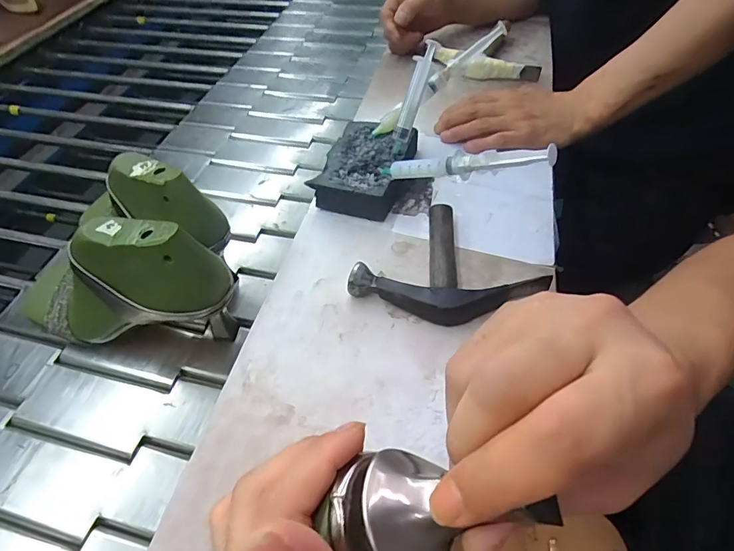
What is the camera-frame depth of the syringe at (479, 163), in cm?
39.0
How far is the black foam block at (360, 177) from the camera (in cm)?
48.6
